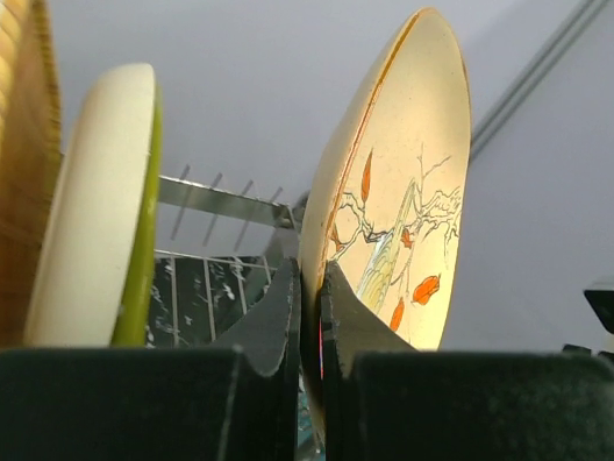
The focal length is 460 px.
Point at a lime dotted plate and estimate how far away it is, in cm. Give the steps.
Location: (135, 221)
Edges: (53, 200), (153, 213)
Apparent span = √((153 - 53)² + (213 - 200)²) = 101 px
True span ≈ 4.0 cm
Distance = focal length · true span / apparent span = 460 · 4.0 / 101 = 18.2 cm
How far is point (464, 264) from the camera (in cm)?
95.8
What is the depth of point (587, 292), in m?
0.352
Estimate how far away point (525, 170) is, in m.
0.869
